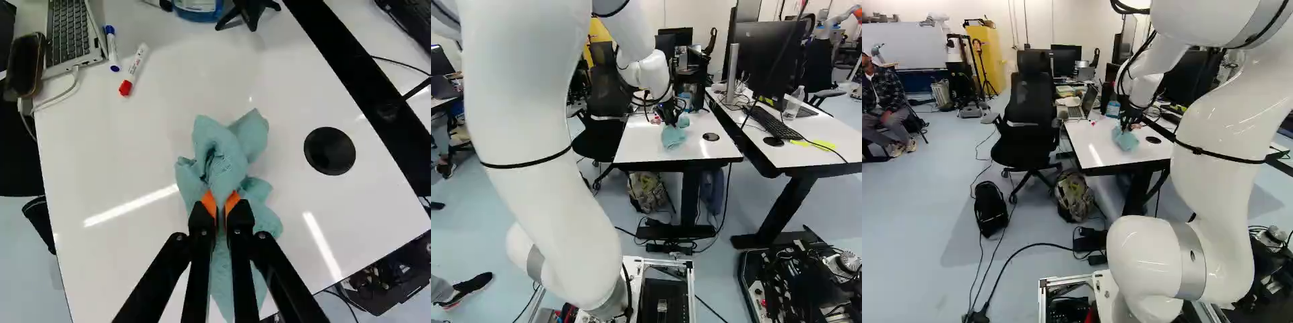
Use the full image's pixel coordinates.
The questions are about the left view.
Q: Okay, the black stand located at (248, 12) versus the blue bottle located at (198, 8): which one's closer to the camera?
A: black stand
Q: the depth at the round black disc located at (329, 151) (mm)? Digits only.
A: 283
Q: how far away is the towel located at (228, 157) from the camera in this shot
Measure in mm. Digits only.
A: 152
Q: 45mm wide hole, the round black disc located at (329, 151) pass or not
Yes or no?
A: no
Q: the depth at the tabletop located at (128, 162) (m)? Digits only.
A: 0.295
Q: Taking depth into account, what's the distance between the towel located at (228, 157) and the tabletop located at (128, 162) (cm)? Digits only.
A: 22.7
